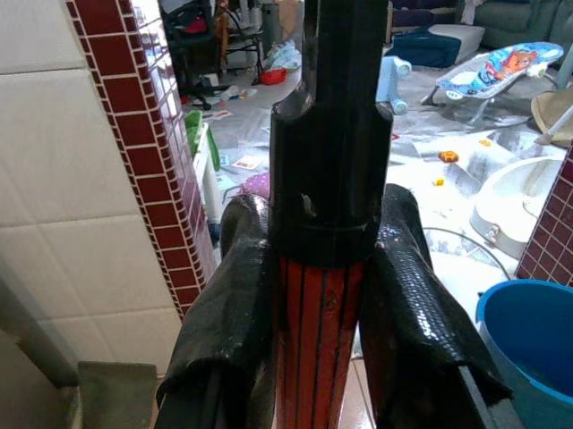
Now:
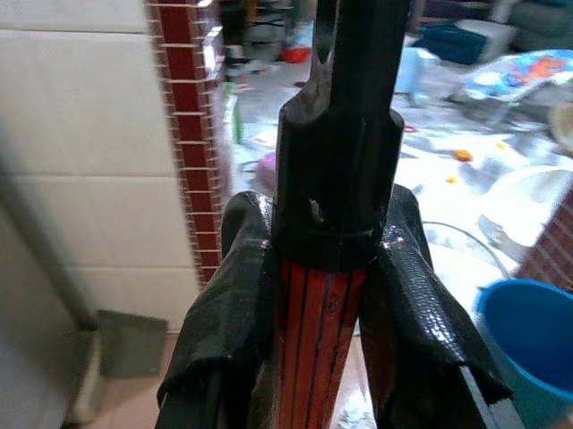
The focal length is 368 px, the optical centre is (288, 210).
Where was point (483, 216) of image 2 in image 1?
[476, 216]
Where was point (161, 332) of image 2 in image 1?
[150, 378]
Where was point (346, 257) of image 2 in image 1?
on the gripper
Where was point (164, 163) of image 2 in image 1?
[125, 201]
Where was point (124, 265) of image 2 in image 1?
[99, 313]
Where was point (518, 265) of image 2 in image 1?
[516, 262]
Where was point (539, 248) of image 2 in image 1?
[536, 242]
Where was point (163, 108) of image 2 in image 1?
[115, 144]
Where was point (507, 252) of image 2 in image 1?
[504, 250]
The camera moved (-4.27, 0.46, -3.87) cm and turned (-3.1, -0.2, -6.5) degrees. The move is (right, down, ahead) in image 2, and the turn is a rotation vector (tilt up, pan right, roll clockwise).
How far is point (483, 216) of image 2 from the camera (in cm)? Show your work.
Same point in image 1: (476, 216)
Lens distortion: small
With the camera's turn undone = (476, 216) rotated by (3.1, 0.2, 6.5) degrees = (477, 217)
Parallax in x = 477 − 483 = -6 px, too small to triangulate
Estimated depth ≈ 125.9 cm
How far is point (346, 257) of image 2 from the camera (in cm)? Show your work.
Same point in image 1: it moves with the camera, so can't triangulate
Estimated depth ≈ 7.0 cm
